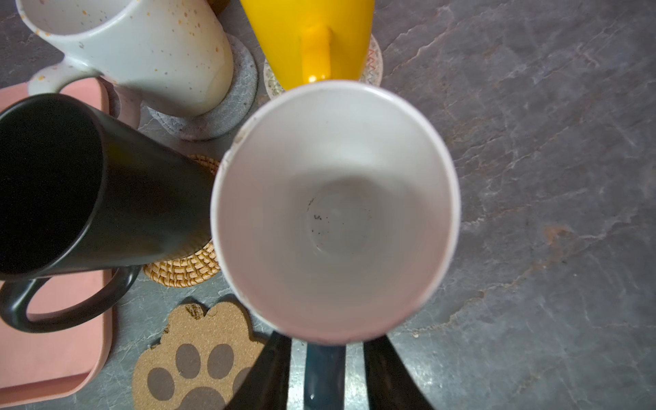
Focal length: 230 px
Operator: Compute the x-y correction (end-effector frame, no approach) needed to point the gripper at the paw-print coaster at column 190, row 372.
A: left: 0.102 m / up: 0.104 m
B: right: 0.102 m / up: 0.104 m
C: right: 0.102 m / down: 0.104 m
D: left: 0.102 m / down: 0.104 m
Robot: D
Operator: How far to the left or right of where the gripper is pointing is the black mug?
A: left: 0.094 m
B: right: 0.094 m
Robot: A
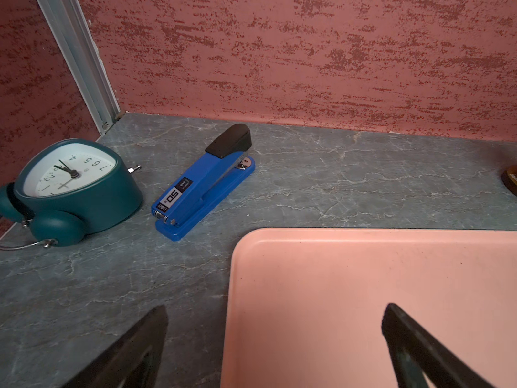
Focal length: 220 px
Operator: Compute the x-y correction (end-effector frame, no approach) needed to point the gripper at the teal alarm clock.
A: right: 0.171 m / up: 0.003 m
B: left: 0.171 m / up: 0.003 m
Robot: B
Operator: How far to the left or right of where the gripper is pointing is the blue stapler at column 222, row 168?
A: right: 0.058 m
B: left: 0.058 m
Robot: B
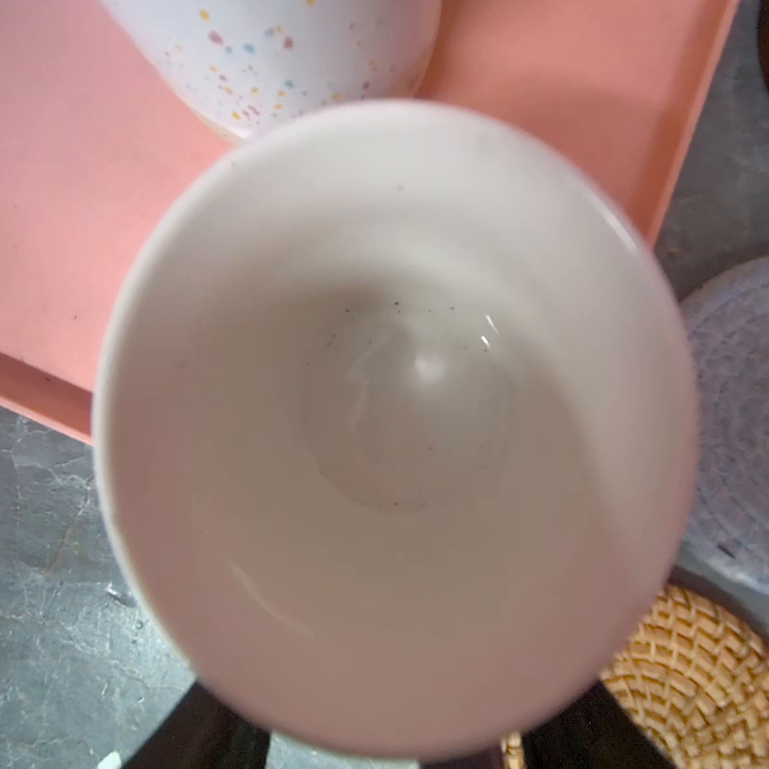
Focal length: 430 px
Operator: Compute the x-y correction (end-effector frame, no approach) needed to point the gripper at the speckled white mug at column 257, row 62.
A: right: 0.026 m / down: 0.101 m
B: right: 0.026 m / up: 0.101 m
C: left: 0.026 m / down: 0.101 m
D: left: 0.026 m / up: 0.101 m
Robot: D
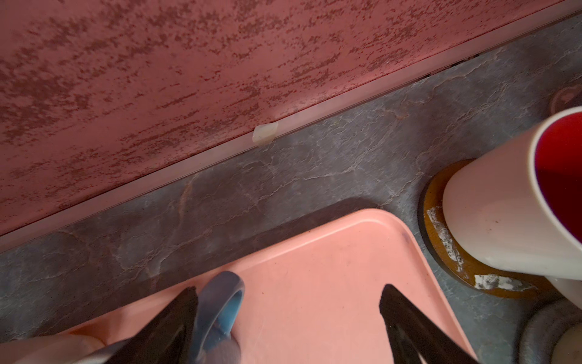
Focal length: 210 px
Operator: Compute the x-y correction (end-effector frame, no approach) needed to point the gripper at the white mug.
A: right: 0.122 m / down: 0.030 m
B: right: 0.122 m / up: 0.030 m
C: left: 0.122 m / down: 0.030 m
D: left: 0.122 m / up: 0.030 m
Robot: B
